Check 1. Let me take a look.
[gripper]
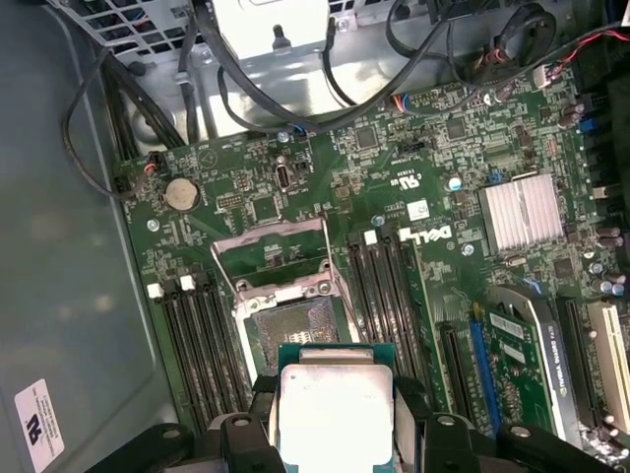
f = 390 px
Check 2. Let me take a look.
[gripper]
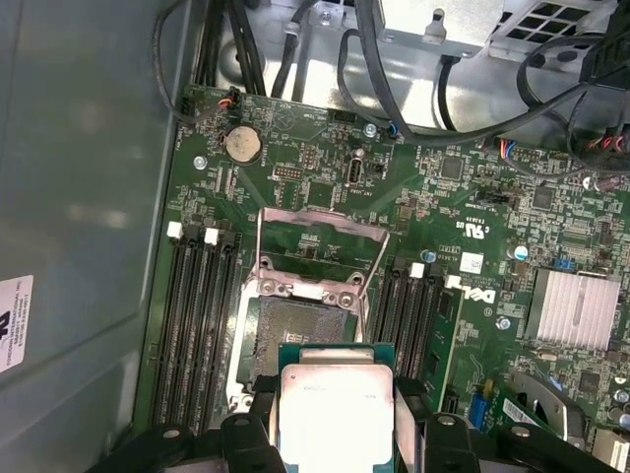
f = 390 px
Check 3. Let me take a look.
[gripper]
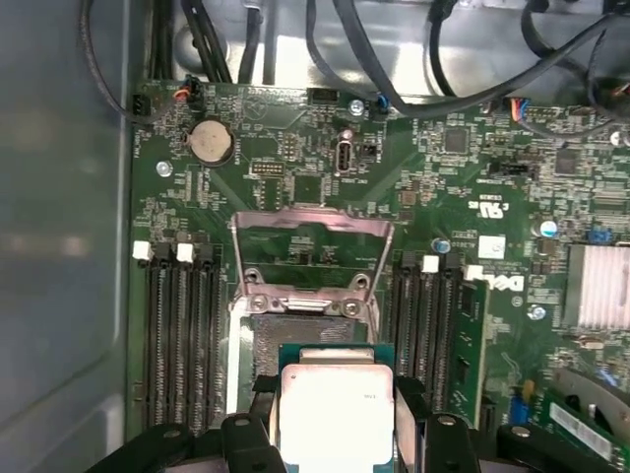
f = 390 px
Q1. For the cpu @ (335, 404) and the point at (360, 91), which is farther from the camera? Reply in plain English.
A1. The point at (360, 91) is further.

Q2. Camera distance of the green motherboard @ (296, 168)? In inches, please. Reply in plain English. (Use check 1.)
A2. 9.8 inches, roughly.

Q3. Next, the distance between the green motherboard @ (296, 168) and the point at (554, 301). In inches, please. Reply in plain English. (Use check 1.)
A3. Looks like 7.7 inches.

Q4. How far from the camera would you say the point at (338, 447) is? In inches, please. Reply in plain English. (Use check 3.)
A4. The depth is 5.5 inches.

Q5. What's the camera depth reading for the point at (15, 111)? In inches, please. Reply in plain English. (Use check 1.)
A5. 6.8 inches from the camera.

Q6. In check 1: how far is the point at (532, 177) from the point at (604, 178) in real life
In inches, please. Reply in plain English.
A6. ~2.0 inches

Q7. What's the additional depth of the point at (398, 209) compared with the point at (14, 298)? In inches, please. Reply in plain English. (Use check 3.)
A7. It's 3.0 inches deeper.

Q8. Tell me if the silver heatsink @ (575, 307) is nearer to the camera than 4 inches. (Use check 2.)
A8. No

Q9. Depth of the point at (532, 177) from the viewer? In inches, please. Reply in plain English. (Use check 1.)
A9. It's roughly 9.8 inches from the lens.

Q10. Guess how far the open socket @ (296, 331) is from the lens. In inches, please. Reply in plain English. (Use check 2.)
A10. It's about 9.1 inches away.

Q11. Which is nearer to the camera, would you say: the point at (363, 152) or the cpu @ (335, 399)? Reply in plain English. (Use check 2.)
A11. That would be the cpu @ (335, 399).

